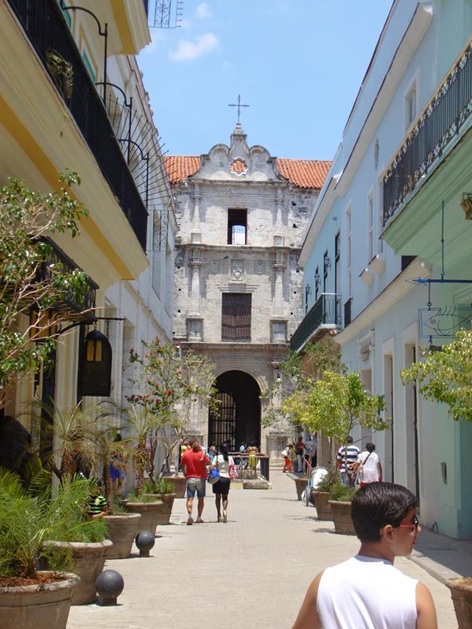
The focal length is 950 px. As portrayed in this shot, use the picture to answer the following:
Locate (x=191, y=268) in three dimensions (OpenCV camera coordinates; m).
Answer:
(-1.99, -2.02, 42.31)

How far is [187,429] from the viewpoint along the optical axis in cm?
4015

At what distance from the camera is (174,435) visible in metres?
27.4

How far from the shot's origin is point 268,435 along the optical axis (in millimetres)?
40907

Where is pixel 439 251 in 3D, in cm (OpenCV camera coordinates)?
(281, -86, 1313)

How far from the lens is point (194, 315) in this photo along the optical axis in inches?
1654

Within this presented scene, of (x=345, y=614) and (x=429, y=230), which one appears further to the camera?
(x=429, y=230)

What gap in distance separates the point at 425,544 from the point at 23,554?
823 centimetres

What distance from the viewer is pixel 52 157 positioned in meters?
8.56

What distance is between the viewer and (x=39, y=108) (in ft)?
25.1

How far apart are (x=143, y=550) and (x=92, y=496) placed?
1894 mm

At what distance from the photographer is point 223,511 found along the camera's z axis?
18196mm

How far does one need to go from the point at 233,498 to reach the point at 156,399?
602 centimetres

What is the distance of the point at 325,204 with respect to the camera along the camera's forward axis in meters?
28.5

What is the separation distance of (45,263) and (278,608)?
12.4 ft

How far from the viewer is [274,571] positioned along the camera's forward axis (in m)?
11.2

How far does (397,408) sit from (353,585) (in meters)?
15.6

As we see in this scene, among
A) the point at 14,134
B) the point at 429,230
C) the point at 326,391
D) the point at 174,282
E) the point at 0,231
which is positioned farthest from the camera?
the point at 174,282

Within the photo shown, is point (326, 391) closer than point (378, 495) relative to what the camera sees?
No

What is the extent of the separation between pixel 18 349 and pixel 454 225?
7.20 metres

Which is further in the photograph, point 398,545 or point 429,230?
point 429,230

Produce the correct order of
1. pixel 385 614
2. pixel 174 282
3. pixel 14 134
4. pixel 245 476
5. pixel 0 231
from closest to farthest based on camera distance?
1. pixel 385 614
2. pixel 0 231
3. pixel 14 134
4. pixel 245 476
5. pixel 174 282

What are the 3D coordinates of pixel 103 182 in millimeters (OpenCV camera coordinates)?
(-1409, -1409, 10143)
